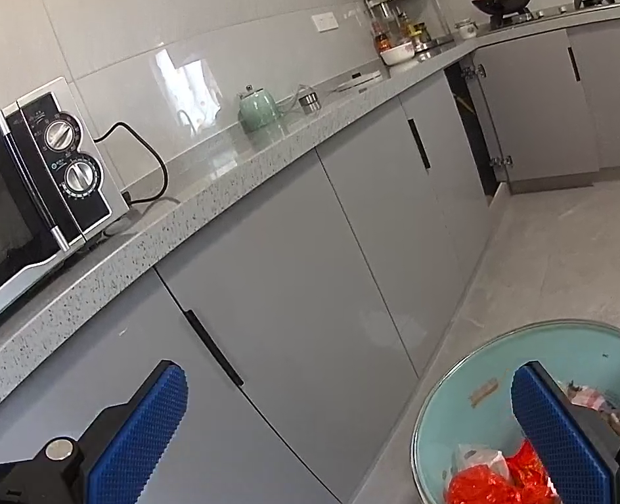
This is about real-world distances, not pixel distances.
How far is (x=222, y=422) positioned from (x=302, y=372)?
187mm

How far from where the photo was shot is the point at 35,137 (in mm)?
490

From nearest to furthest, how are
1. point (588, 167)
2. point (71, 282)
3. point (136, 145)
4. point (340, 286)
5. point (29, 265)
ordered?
point (71, 282) → point (29, 265) → point (340, 286) → point (136, 145) → point (588, 167)

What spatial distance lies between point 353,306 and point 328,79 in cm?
122.8

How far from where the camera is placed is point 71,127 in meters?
0.532

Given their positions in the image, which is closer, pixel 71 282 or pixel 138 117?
pixel 71 282

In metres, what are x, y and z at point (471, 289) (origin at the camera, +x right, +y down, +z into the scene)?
(0.567, 0.133, 1.349)

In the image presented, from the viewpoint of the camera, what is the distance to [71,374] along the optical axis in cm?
41.9

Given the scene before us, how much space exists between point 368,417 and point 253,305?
0.420 metres

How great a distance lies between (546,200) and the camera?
161.4 centimetres

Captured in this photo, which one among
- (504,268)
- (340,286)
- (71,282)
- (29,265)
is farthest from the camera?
(504,268)

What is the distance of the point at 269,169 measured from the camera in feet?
2.115

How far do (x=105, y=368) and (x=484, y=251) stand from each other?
1.355 meters

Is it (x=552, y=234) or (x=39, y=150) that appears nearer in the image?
(x=39, y=150)

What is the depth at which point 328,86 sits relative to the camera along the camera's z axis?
65.67 inches

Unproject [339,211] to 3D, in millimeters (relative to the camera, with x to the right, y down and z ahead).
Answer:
(59, -80, 803)

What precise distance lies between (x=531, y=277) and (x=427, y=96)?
708mm

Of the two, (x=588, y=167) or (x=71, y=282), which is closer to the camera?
(x=71, y=282)

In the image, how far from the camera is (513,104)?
1.546 metres

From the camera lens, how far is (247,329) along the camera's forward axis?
0.627 meters

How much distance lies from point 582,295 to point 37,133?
142.6 centimetres

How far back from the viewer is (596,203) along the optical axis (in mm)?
1405

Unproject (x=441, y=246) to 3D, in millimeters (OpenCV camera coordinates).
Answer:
(383, -17, 1140)
